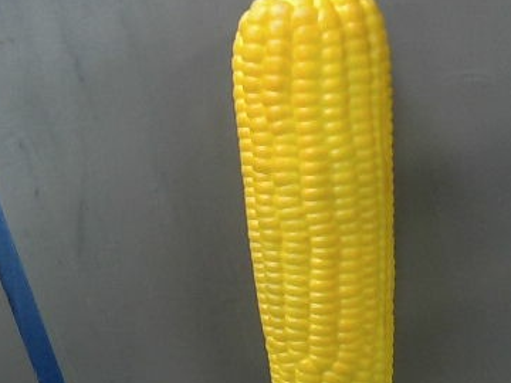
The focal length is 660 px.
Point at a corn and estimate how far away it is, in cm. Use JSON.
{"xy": [311, 46], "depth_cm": 18.8}
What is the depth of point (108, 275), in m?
0.249
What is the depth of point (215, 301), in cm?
25.1
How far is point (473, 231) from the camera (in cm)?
24.6
